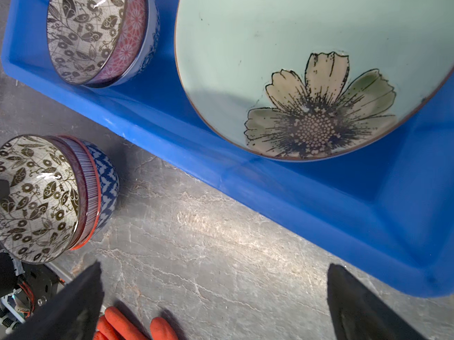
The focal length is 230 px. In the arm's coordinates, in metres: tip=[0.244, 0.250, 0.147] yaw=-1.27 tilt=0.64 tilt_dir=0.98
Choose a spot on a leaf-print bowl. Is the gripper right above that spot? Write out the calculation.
Leaf-print bowl: at (90, 13)
Spot straight below the gripper: (273, 204)
Gap right in the picture ≈ -0.184 m
Gap up in the picture ≈ 0.185 m
Picture right, in the arm's axes = (cos(yaw), sin(yaw)) = (cos(-1.27), sin(-1.27)) = (0.296, -0.955)
Picture up, in the arm's axes = (-sin(yaw), cos(yaw)) = (0.955, 0.296)
Move = gap right × picture right + gap up × picture up = -0.184 × (0.296, -0.955) + 0.185 × (0.955, 0.296) = (0.122, 0.230) m
New position = tip + move = (0.244, 0.250) + (0.122, 0.230) = (0.366, 0.480) m
Length of the move = √(0.122² + 0.230²) = 0.260 m
Lined up (within 0.02 m)? 0.260 ≥ 0.02, so no
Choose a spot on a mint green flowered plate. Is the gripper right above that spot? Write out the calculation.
Mint green flowered plate: at (309, 35)
Spot straight below the gripper: (273, 204)
Gap right in the picture ≈ 0.033 m
Gap up in the picture ≈ 0.128 m
Picture right, in the arm's axes = (cos(yaw), sin(yaw)) = (cos(-1.27), sin(-1.27)) = (0.296, -0.955)
Picture up, in the arm's axes = (-sin(yaw), cos(yaw)) = (0.955, 0.296)
Move = gap right × picture right + gap up × picture up = 0.033 × (0.296, -0.955) + 0.128 × (0.955, 0.296) = (0.132, 0.006) m
New position = tip + move = (0.244, 0.250) + (0.132, 0.006) = (0.376, 0.256) m
Length of the move = √(0.132² + 0.006²) = 0.132 m
Lined up (within 0.02 m)? 0.132 ≥ 0.02, so no
